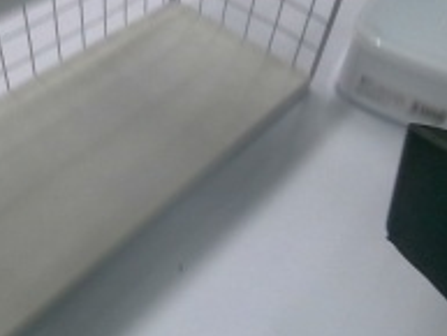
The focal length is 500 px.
which farther pixel [149, 12] vs the small white lidded box seen at [434, 45]	pixel [149, 12]
pixel [102, 198] camera depth	31.5 cm
less depth (pixel [177, 130] vs pixel [267, 314])	pixel [267, 314]
pixel [128, 223] camera depth	30.7 cm
sensor-to-pixel [329, 58] distance	46.7 cm
pixel [223, 94] distance from lens	39.4 cm
